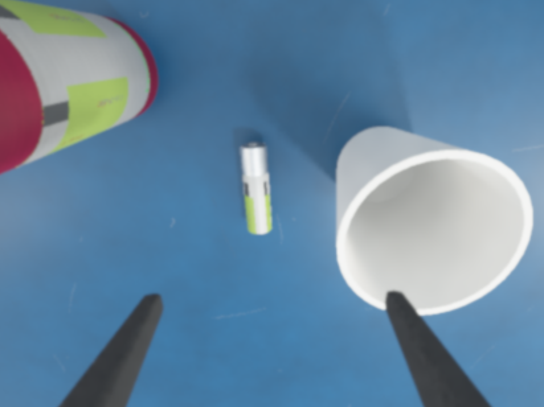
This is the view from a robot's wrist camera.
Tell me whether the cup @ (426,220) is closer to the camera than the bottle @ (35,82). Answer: no
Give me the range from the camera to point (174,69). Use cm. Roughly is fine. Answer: Relative to the camera, point (174,69) sits at a depth of 22 cm.
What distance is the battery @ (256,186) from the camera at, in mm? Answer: The battery @ (256,186) is at a depth of 232 mm.
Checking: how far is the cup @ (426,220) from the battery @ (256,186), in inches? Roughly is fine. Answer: The distance of the cup @ (426,220) from the battery @ (256,186) is about 5 in.
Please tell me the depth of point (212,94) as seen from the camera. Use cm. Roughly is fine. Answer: In this image, the depth of point (212,94) is roughly 23 cm.
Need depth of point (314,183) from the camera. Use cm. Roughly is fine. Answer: In this image, the depth of point (314,183) is roughly 25 cm.
